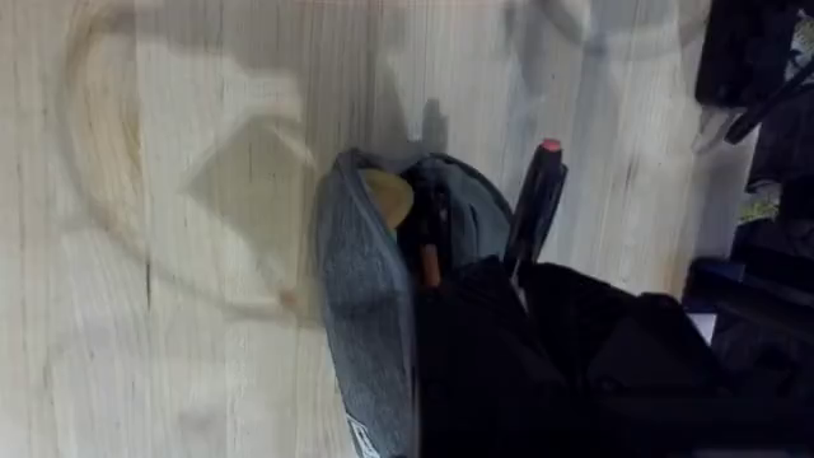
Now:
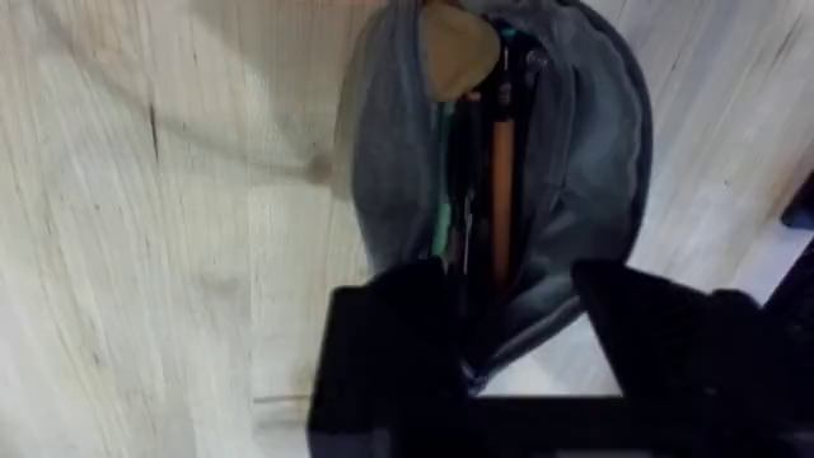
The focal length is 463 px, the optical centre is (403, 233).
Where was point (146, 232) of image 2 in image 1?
[134, 374]
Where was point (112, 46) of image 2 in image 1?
[121, 221]
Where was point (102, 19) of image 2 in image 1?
[116, 203]
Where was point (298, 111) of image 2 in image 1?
[267, 256]
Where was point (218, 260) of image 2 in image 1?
[197, 395]
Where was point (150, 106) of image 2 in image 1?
[147, 262]
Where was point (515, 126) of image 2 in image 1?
[437, 250]
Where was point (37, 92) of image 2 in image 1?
[56, 261]
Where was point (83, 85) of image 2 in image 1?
[94, 252]
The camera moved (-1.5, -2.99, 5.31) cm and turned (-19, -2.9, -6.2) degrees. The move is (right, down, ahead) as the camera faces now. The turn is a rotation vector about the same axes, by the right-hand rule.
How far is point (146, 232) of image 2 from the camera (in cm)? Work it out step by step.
In image 1: (134, 374)
Lens distortion: small
Corrected for the turn = (134, 374) rotated by (19, 2.9, 6.2) degrees = (168, 188)
Disparity in y = 188 − 232 = -44 px
Pixels from centre = 188 − 233 = -45 px
Depth = (focal length × move down − pixels from centre × move ahead) ÷ disparity = (463 × (-2.99) − (-45) × 5.31) ÷ (-44) = (-1384.37 − (-238.95)) ÷ (-44) = -1145.42 ÷ (-44) = 26.0 cm
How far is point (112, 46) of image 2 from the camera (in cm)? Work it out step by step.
In image 1: (121, 221)
Lens distortion: small
Corrected for the turn = (121, 221) rotated by (19, 2.9, 6.2) degrees = (144, 31)
Disparity in x = 144 − 112 = 32 px
Pixels from centre = 144 − 403 = -259 px
Depth = (focal length × move right − pixels from centre × move ahead) ÷ disparity = (463 × (-1.5) − (-259) × 5.31) ÷ 32 = (-694.5 − (-1375.29)) ÷ 32 = 680.79 ÷ 32 = 21.3 cm
